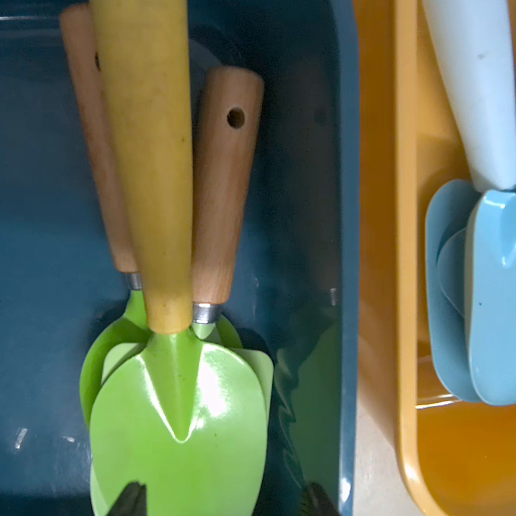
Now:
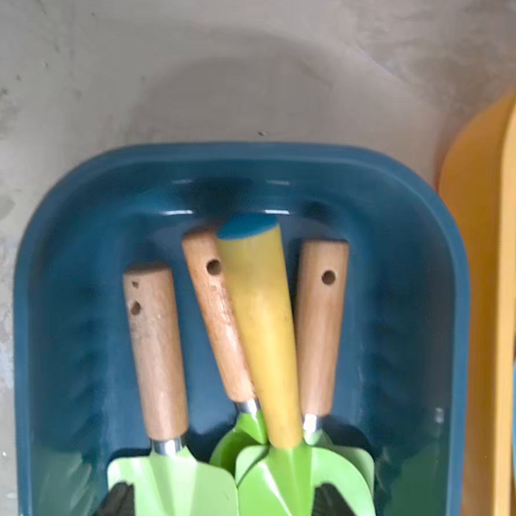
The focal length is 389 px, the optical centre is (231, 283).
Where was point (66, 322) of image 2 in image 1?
out of view
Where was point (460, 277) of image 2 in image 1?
[344, 33]
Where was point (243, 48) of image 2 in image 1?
out of view
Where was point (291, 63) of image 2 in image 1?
out of view
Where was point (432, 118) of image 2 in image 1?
out of view
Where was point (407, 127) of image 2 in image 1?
out of view
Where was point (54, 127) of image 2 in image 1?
out of view
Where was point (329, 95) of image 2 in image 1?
out of view
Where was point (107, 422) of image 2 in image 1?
out of view
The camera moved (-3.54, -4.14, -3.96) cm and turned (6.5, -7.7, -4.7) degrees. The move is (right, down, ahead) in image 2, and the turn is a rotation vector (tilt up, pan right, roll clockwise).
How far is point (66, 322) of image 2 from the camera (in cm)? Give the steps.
Same point in image 1: out of view, so can't triangulate
Estimated depth ≈ 16.4 cm
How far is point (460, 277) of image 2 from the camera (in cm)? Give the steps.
Same point in image 1: (344, 33)
Lens distortion: small, but non-square pixels can throw off triangulation
Estimated depth ≈ 13.5 cm
